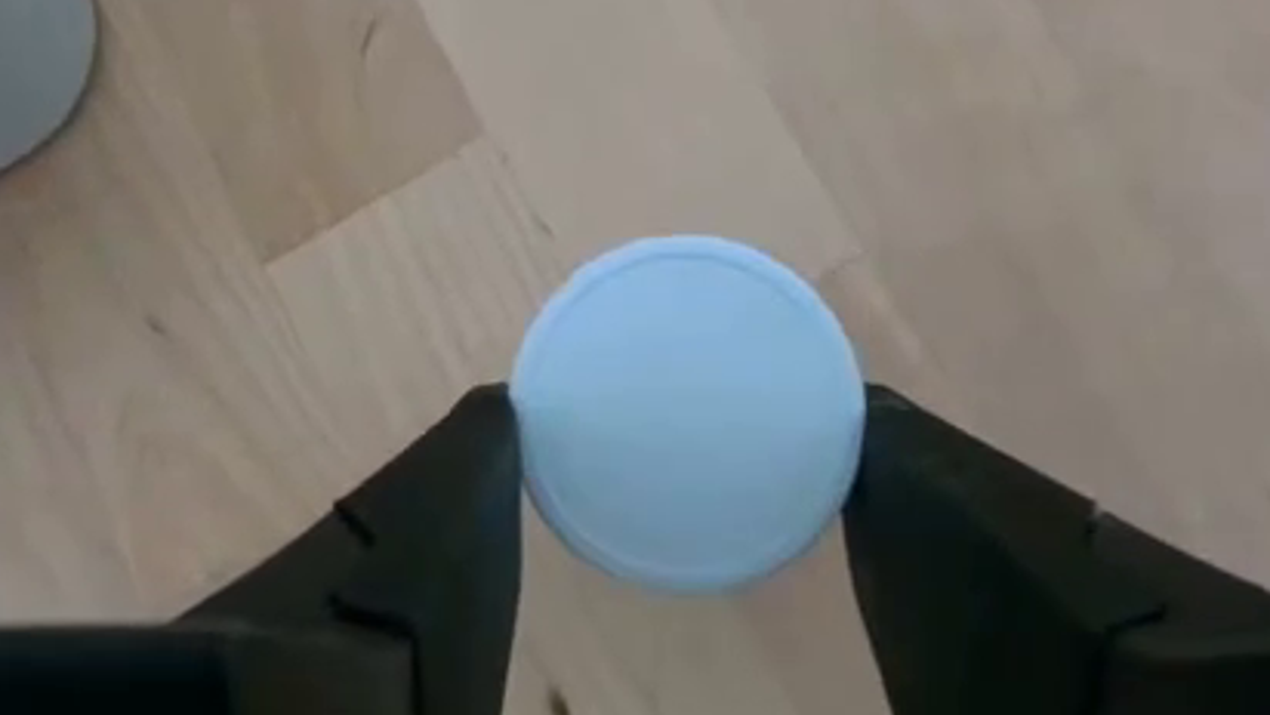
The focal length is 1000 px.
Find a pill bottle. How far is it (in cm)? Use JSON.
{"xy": [688, 411], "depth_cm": 9.3}
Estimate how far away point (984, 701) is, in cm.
7.2
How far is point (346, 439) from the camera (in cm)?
17.3
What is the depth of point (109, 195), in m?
0.19
